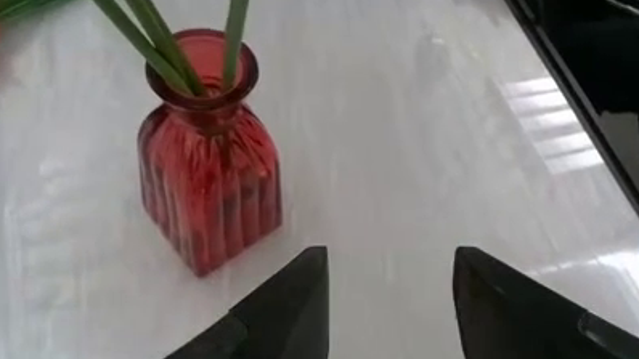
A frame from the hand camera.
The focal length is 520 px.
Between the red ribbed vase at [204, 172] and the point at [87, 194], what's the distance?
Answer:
90 mm
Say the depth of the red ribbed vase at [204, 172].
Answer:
208 mm
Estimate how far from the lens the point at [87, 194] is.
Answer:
264 mm
